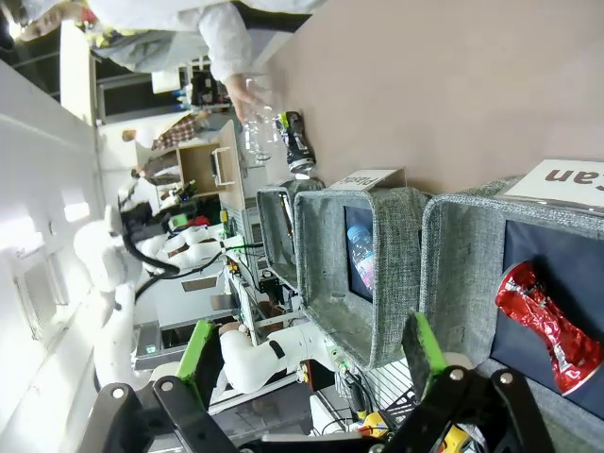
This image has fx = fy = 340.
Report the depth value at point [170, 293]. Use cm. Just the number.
526.7

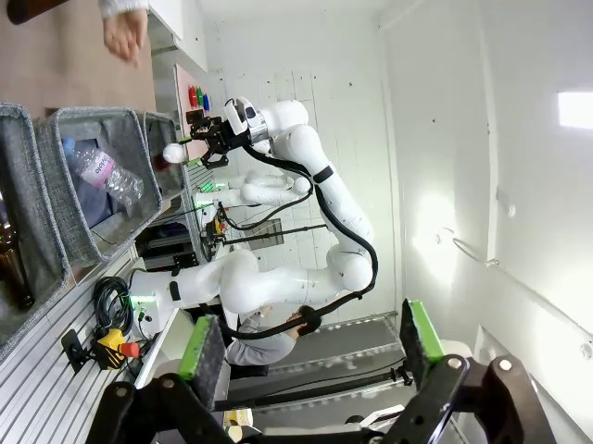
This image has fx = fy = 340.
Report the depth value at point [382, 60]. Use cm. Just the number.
319.4

